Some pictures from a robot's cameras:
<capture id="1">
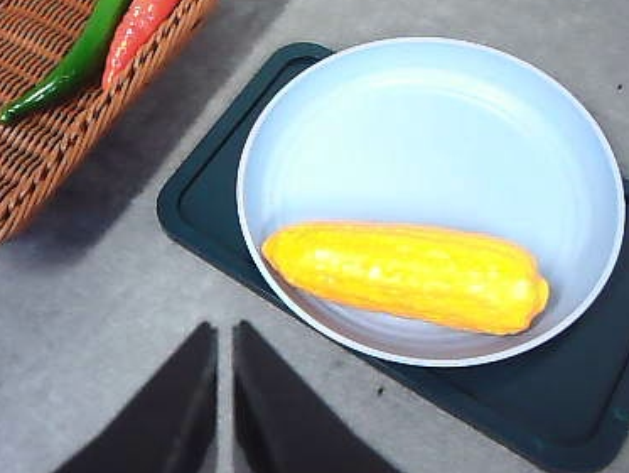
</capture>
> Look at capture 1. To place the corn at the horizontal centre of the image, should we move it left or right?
left
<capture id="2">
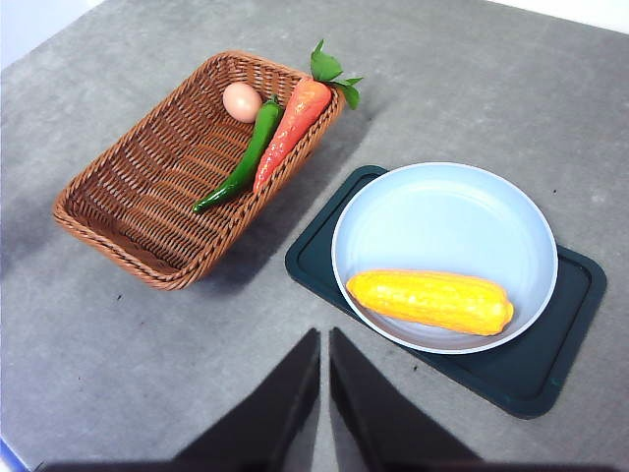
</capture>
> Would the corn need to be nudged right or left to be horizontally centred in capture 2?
left
